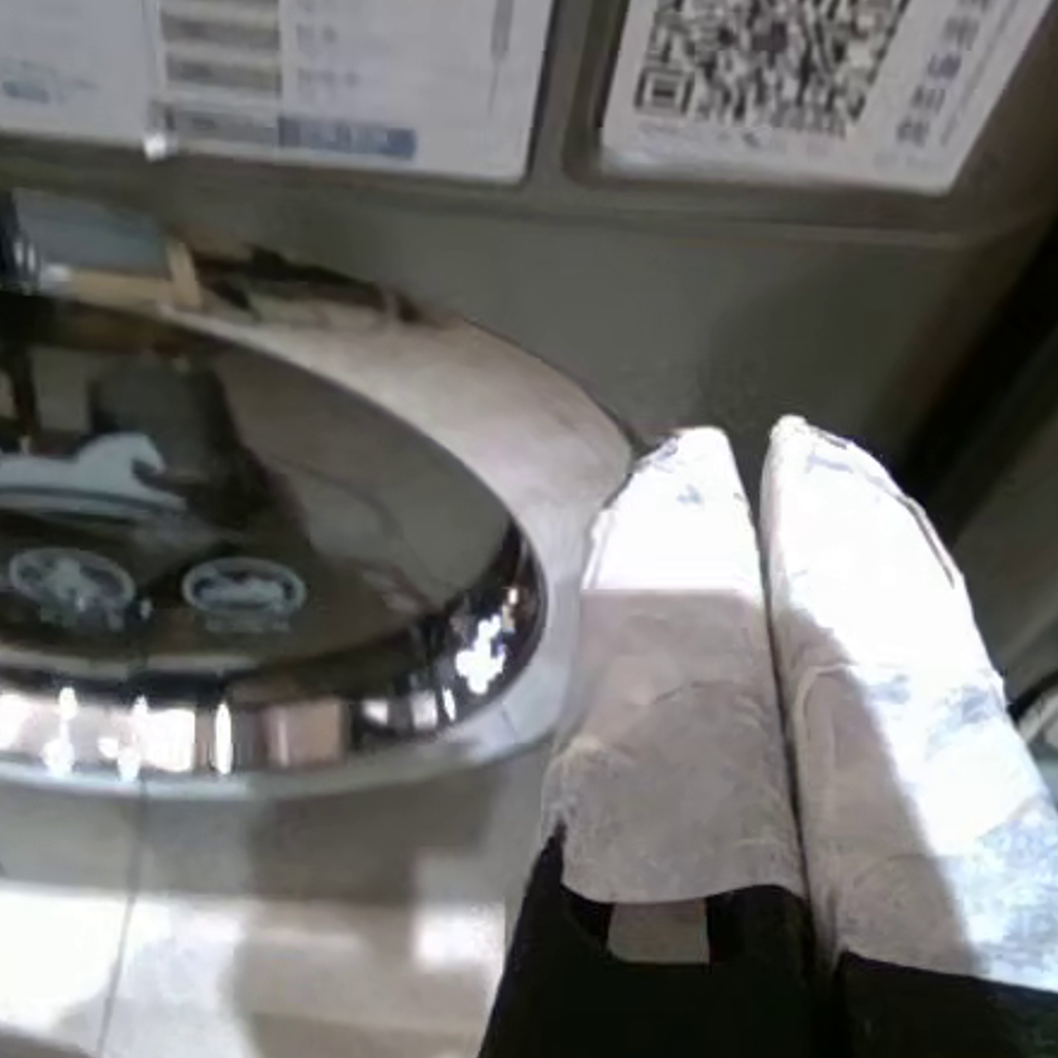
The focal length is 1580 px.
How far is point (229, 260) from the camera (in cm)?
47.8
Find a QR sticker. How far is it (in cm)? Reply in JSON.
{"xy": [825, 42], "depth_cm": 39.1}
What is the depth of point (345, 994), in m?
1.169
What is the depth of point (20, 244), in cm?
47.5
